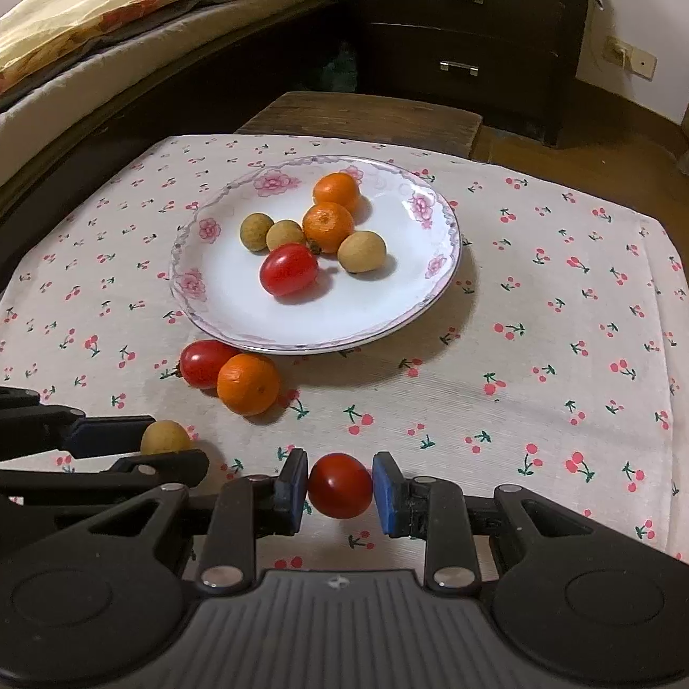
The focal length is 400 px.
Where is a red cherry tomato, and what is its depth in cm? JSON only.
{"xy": [341, 482], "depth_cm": 13.1}
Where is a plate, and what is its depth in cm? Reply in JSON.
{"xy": [214, 281], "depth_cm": 25.0}
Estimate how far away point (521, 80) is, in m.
0.669
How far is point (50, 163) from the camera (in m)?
0.303
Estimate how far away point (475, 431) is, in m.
0.196
